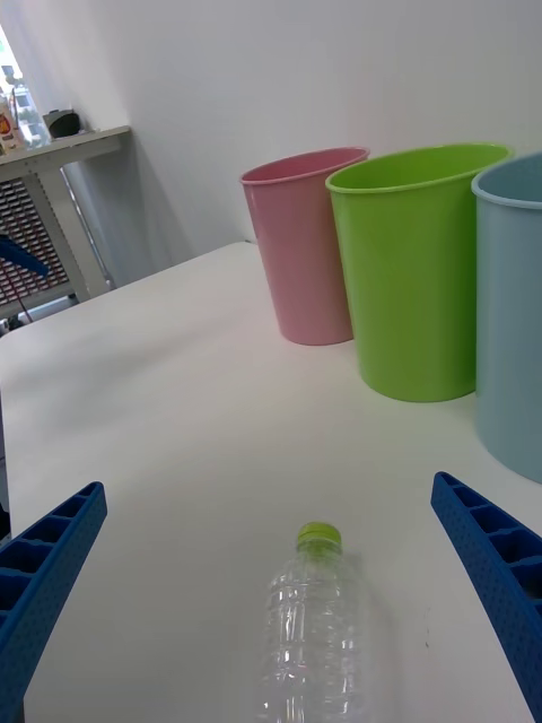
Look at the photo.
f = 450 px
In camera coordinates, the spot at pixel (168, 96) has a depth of 1133 mm.
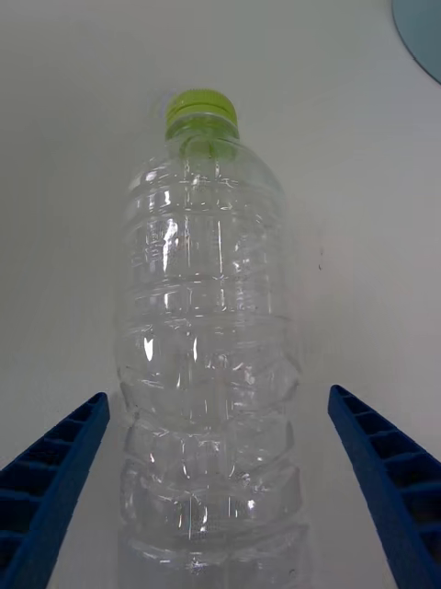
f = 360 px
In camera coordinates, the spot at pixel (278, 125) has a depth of 204 mm.
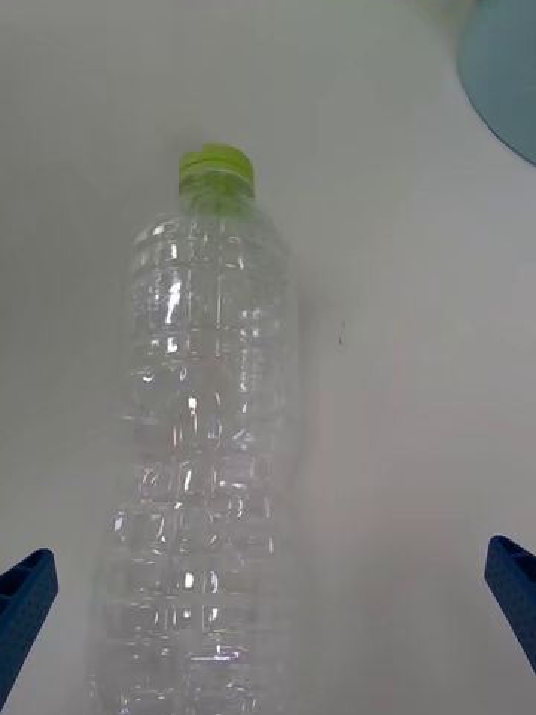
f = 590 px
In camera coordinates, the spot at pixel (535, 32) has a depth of 284 mm.
